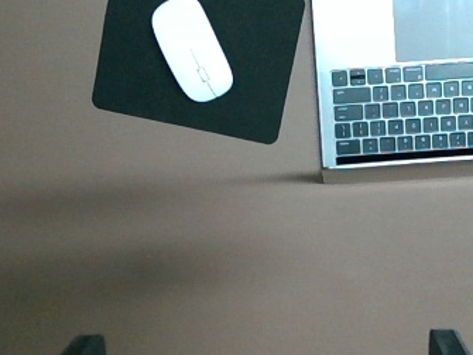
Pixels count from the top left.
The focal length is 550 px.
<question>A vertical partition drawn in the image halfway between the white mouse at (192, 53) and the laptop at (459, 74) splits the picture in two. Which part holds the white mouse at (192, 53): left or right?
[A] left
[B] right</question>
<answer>[A]</answer>
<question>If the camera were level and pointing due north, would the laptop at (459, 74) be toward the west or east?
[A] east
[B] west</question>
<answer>[A]</answer>
